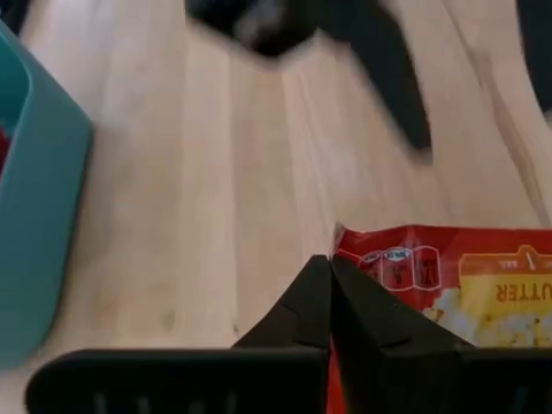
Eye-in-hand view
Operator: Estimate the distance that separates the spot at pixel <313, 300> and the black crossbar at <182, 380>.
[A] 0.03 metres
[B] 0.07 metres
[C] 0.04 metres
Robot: C
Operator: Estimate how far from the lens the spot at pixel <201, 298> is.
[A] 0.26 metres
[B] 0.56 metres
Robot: A
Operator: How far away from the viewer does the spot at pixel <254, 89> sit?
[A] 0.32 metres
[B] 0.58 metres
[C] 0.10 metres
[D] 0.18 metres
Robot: A
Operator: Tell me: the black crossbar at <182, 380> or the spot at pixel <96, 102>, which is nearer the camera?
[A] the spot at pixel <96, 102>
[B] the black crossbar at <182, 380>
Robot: B
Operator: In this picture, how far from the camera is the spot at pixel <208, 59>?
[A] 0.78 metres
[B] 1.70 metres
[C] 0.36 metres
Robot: C
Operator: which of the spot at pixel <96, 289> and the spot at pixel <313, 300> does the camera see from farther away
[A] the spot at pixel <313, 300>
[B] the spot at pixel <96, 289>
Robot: B
